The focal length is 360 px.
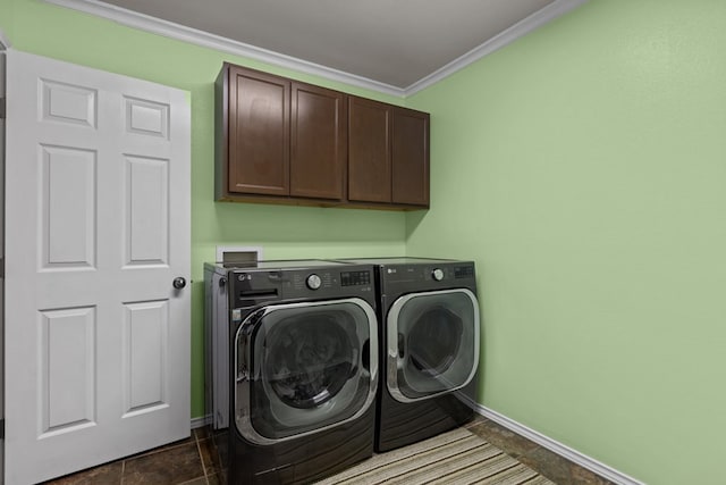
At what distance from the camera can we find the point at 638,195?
5.24ft

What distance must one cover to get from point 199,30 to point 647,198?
8.37 ft

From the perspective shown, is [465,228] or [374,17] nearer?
[374,17]

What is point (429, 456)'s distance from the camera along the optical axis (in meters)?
1.89

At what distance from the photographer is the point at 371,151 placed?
2461 mm

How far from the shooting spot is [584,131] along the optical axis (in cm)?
179

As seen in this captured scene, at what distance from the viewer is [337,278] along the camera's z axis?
1.75m

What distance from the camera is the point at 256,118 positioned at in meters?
2.07

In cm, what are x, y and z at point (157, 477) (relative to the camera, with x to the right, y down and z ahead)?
(-99, 113, 172)

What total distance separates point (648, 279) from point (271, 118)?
6.80 feet

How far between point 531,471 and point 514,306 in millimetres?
842

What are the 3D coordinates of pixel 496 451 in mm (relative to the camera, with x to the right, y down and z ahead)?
(718, 1125, 1928)

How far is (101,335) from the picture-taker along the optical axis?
181 centimetres

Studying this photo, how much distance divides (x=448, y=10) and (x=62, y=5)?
6.63 feet

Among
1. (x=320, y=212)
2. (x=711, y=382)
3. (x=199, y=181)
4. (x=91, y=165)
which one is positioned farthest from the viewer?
(x=320, y=212)

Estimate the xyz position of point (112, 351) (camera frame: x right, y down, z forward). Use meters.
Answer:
(-1.29, 0.56, 1.84)

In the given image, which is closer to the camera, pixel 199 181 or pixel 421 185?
pixel 199 181

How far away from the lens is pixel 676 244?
4.87ft

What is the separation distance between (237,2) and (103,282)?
5.27 feet

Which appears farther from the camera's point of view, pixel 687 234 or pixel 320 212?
pixel 320 212

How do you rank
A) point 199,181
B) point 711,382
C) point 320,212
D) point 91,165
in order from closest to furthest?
point 711,382 < point 91,165 < point 199,181 < point 320,212

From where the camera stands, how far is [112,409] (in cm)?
184

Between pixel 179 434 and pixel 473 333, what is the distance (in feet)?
5.94
